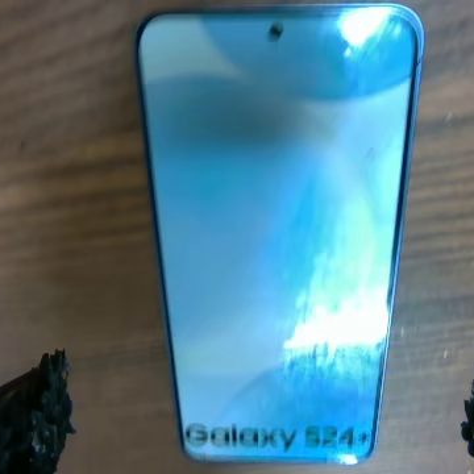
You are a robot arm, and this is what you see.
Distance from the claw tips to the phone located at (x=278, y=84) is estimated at 0.076 m.
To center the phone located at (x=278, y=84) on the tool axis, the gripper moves 0.002 m to the right and 0.059 m up.
